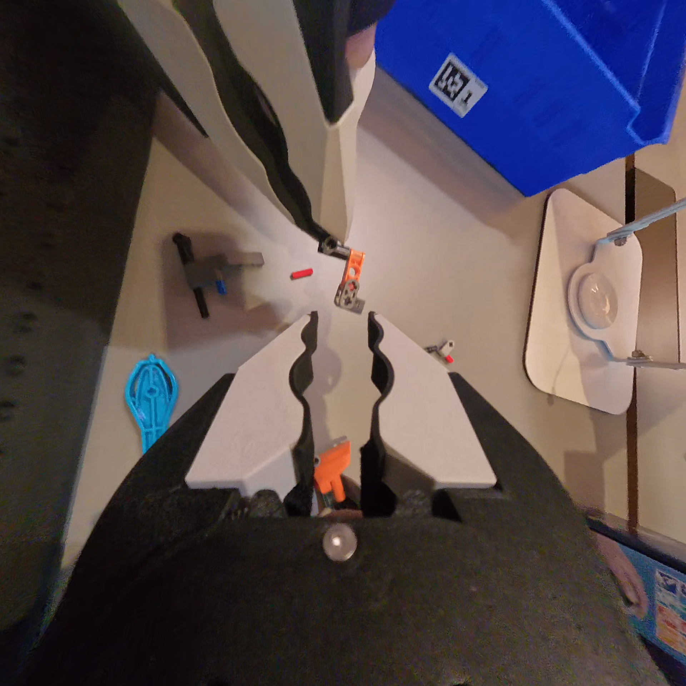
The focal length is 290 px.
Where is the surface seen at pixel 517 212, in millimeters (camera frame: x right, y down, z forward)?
(181, -136, 299)

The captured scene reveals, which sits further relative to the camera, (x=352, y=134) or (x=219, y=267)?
(x=219, y=267)

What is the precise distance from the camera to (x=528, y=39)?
0.191 metres

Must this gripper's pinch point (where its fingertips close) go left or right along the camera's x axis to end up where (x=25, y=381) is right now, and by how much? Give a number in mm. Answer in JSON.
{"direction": "left", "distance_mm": 158}

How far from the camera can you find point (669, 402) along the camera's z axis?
0.365 metres

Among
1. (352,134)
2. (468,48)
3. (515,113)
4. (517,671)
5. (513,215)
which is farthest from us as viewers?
(513,215)

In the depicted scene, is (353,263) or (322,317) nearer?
(353,263)

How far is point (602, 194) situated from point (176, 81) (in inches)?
17.99

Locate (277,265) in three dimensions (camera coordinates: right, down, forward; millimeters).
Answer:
(-48, -57, 211)

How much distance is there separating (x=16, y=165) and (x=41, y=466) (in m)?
0.154

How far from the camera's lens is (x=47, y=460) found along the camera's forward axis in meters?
0.146

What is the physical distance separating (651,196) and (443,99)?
0.352 metres

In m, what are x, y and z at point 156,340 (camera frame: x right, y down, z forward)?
(-0.117, -0.001, 0.181)

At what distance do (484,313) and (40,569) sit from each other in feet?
1.129

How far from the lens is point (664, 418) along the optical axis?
358mm

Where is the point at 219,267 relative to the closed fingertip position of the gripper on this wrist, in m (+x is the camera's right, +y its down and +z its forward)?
(-0.079, -0.034, 0.031)

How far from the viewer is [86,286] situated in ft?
0.516

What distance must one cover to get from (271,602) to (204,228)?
209 millimetres

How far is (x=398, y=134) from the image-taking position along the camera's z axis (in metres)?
0.255

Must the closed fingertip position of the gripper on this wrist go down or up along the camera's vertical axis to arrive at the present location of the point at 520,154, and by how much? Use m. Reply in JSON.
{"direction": "up", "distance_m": 0.158}

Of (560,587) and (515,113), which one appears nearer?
(560,587)

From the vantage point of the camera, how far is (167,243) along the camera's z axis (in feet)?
0.612

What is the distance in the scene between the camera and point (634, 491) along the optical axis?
1.072ft

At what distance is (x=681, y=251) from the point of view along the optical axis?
1.318 ft

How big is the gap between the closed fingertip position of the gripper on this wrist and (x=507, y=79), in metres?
0.231

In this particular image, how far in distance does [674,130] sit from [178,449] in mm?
714

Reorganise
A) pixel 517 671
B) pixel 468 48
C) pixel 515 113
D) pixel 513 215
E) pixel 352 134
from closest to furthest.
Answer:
pixel 517 671 < pixel 352 134 < pixel 468 48 < pixel 515 113 < pixel 513 215
